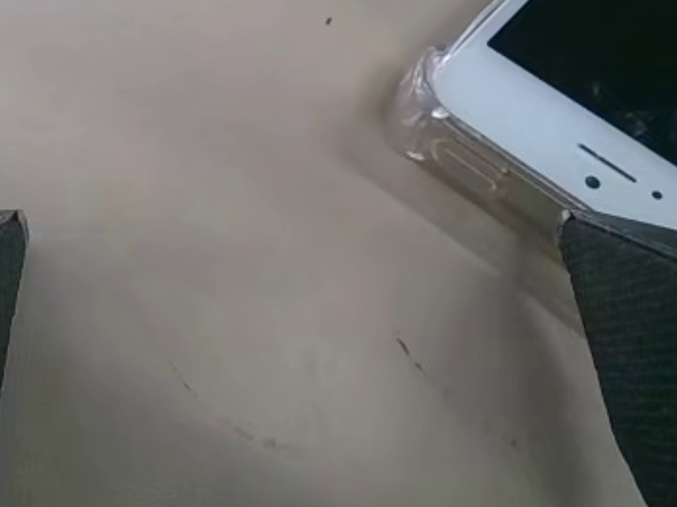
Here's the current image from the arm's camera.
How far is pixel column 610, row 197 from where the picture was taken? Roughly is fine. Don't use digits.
eleven centimetres
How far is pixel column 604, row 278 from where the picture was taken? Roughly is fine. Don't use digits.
nine centimetres
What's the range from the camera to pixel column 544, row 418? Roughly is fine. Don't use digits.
eleven centimetres
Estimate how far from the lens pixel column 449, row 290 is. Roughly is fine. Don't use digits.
eleven centimetres
